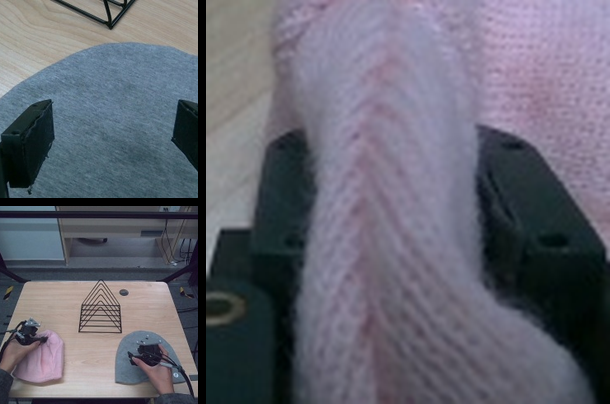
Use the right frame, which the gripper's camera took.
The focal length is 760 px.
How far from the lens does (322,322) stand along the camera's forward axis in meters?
0.077

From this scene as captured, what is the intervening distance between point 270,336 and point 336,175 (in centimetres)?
2.2

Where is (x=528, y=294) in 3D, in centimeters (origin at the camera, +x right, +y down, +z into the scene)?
(1.3, 1.0, 8.4)

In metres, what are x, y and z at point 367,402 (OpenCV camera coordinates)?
(-0.004, 0.019, 0.074)

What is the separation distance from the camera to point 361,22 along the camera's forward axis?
0.095 meters

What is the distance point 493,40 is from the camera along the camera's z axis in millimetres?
114

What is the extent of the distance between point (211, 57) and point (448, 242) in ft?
0.247

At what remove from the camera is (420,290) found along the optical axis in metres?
0.077

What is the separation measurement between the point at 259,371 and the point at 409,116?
36 millimetres

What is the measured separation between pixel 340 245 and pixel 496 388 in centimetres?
2.1

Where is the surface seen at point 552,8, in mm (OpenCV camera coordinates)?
(21, -29, 115)

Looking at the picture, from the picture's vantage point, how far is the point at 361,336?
7.6cm

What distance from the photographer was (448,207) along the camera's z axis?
83 millimetres

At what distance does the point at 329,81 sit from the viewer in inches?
3.64

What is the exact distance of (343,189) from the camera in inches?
3.28

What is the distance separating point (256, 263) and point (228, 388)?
0.066 feet

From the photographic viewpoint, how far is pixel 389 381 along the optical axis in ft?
0.245
